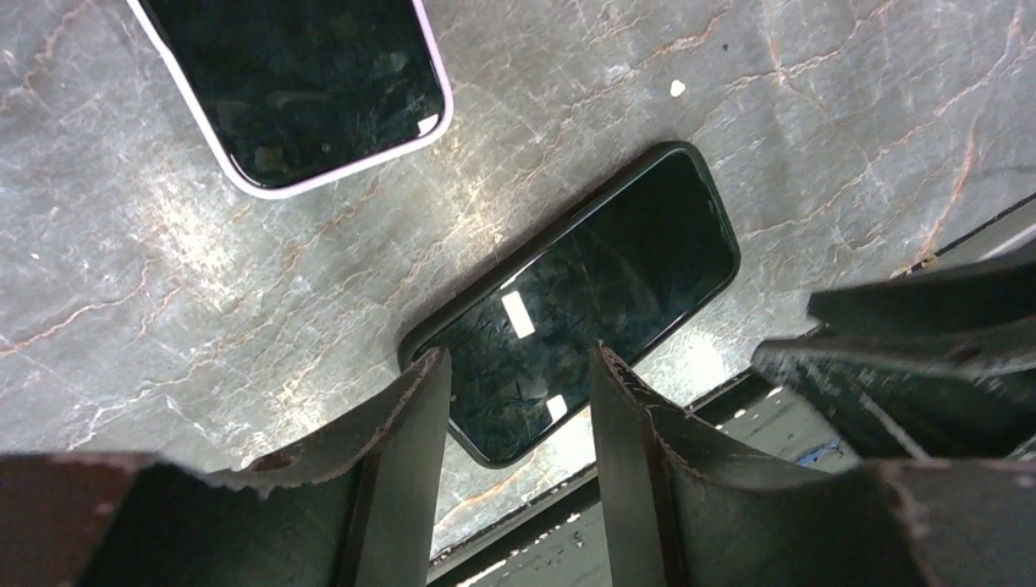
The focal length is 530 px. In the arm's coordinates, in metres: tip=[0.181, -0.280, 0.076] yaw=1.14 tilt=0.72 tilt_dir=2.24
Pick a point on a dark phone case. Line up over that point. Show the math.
Dark phone case: at (663, 149)
Where the gripper would land: (464, 309)
Gap right in the image ≈ 0.086 m
Gap up in the image ≈ 0.059 m
Image right, in the arm's axes = (cos(yaw), sin(yaw)) = (cos(1.14), sin(1.14)) = (0.418, 0.909)
Image up, in the arm's axes = (-sin(yaw), cos(yaw)) = (-0.909, 0.418)
Move = gap right * image right + gap up * image up = 0.086 * (0.418, 0.909) + 0.059 * (-0.909, 0.418) = (-0.018, 0.103) m
New position = tip + move = (0.181, -0.280) + (-0.018, 0.103) = (0.163, -0.177) m
Distance to move = sqrt((-0.018)^2 + 0.103^2) = 0.105 m
Lined up to begin with (within 0.02 m)? 0.105 >= 0.02, so no
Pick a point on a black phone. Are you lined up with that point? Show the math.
Black phone: at (627, 265)
Where the gripper would land: (464, 309)
Gap right in the image ≈ 0.071 m
Gap up in the image ≈ 0.012 m
Image right, in the arm's axes = (cos(yaw), sin(yaw)) = (cos(1.14), sin(1.14)) = (0.418, 0.909)
Image up, in the arm's axes = (-sin(yaw), cos(yaw)) = (-0.909, 0.418)
Move = gap right * image right + gap up * image up = 0.071 * (0.418, 0.909) + 0.012 * (-0.909, 0.418) = (0.019, 0.070) m
New position = tip + move = (0.181, -0.280) + (0.019, 0.070) = (0.200, -0.210) m
Distance to move = sqrt(0.019^2 + 0.070^2) = 0.073 m
Lined up (within 0.02 m)? 0.073 >= 0.02, so no
